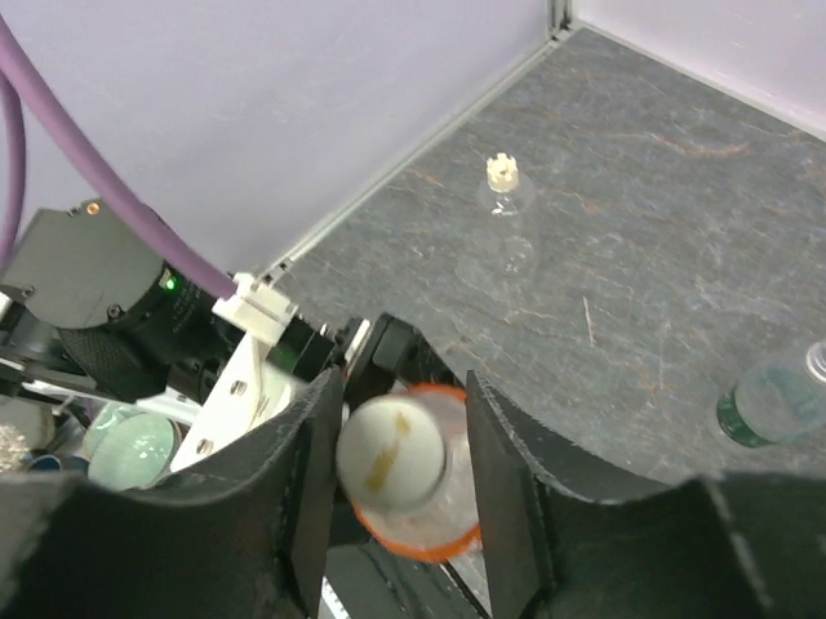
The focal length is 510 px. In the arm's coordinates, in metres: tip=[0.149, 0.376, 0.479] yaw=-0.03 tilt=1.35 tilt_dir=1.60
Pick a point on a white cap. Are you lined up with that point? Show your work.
White cap: at (391, 450)
Spot straight below the gripper: (428, 409)
Error right in the picture ≈ -0.004 m
Error up in the picture ≈ -0.019 m
Picture right, in the arm's axes = (cos(yaw), sin(yaw)) = (cos(-0.03), sin(-0.03)) = (1.000, -0.030)
Picture up, in the arm's axes = (-sin(yaw), cos(yaw)) = (0.030, 1.000)
Move = error right × picture right + error up × picture up = -0.004 × (1.000, -0.030) + (-0.019) × (0.030, 1.000) = (-0.005, -0.019) m
Goal = tip + move = (0.149, 0.376) + (-0.005, -0.019) = (0.144, 0.357) m
Distance to move = √((-0.005)² + (-0.019)²) = 0.01965 m
Lined up (within 0.02 m)? 0.01965 < 0.02, so yes
